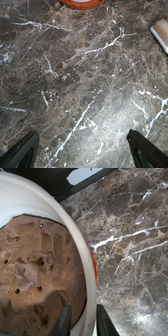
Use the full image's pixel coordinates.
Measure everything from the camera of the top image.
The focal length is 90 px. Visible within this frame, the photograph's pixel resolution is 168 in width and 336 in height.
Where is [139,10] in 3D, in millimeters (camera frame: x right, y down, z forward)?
(179, -223, 301)

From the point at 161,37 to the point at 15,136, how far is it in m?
0.470

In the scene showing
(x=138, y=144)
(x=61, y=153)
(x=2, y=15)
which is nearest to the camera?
(x=138, y=144)

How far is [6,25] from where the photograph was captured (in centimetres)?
25.7

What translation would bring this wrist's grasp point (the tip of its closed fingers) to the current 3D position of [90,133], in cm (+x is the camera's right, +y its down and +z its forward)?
(1.8, 7.1, 15.0)

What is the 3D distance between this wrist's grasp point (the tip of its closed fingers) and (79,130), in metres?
0.161

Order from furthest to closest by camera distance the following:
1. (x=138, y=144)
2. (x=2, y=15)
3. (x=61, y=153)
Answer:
(x=2, y=15), (x=61, y=153), (x=138, y=144)

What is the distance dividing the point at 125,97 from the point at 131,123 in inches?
2.59

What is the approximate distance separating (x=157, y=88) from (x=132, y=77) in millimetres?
79

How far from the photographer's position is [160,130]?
0.264 m

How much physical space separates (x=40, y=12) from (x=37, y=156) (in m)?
0.362

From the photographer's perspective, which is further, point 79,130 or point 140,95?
point 140,95

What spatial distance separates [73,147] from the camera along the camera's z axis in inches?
9.42

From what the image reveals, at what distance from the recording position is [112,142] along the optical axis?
249mm

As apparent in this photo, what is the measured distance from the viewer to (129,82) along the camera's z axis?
271 mm

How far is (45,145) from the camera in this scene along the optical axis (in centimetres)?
23.4

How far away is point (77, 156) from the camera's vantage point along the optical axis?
23.8 centimetres

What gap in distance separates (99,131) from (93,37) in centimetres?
24.6

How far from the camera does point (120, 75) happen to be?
0.889 feet

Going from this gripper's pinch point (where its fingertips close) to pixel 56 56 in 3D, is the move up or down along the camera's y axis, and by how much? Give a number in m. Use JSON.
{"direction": "up", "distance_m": 0.119}

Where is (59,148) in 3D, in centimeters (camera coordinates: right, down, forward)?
(-6.0, 14.9, 23.6)

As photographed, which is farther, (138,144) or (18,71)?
(18,71)

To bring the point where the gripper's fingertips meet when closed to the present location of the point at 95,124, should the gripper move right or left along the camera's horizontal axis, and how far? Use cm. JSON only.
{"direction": "right", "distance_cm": 3.1}

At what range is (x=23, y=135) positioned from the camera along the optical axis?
0.232 metres

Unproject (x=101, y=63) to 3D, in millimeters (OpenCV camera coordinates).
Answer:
(51, -55, 270)

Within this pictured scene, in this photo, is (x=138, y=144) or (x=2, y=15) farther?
(x=2, y=15)

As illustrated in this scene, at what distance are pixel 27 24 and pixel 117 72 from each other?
289 mm
